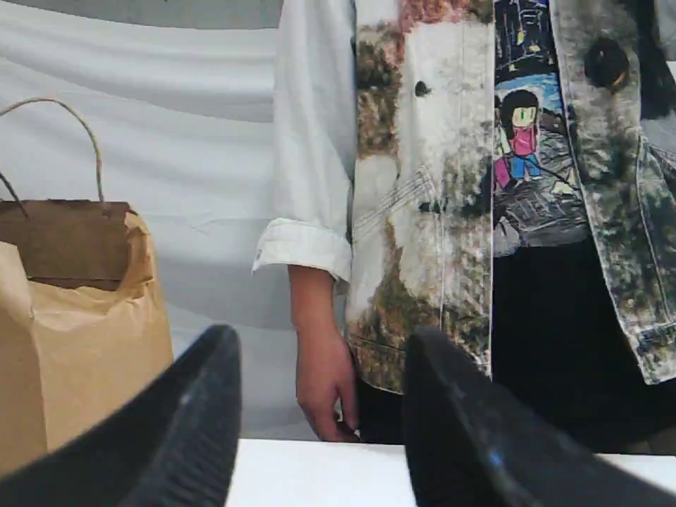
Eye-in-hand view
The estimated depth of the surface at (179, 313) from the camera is 1.301 m.
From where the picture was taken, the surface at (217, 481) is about 0.102 m away.
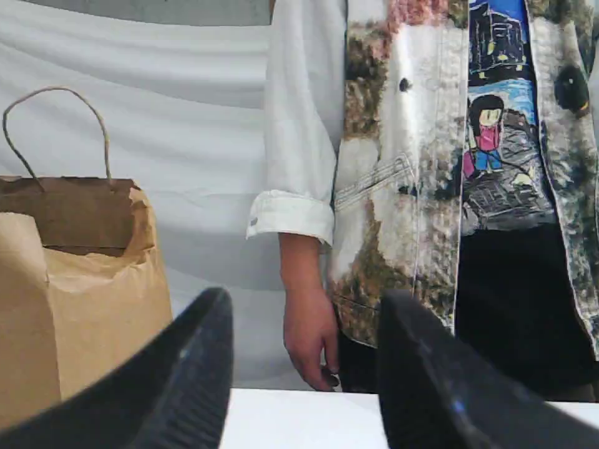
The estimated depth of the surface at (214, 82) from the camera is 1.229 m.
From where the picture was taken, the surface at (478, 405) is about 0.073 m away.
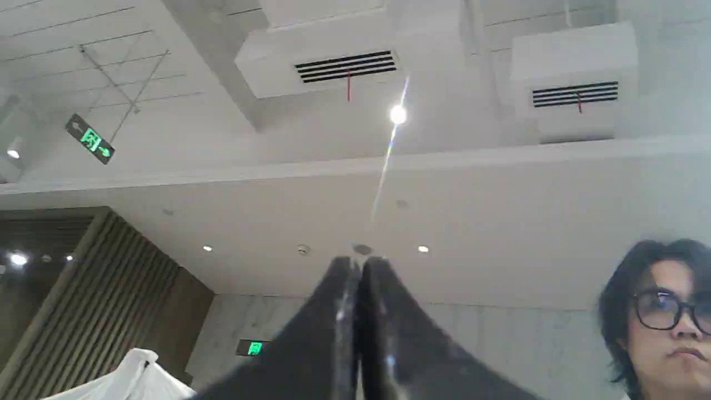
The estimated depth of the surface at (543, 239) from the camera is 3.322 m.
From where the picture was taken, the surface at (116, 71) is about 3.936 m away.
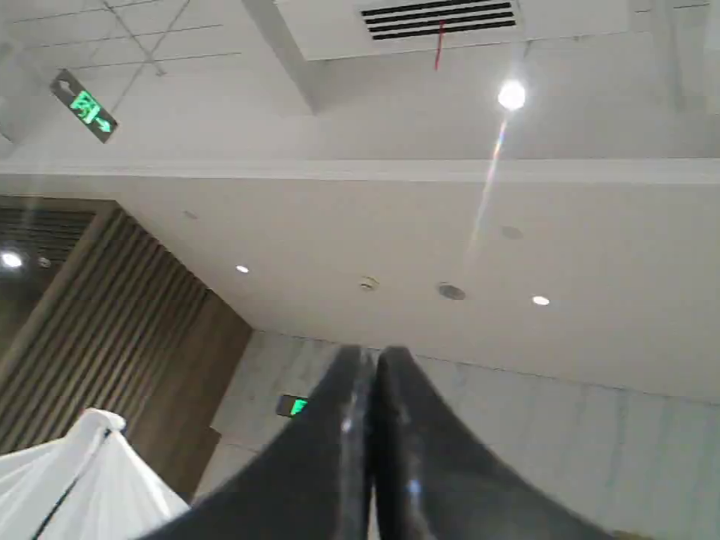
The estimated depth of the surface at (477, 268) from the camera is 3.332 m.
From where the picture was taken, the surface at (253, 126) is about 3.593 m away.
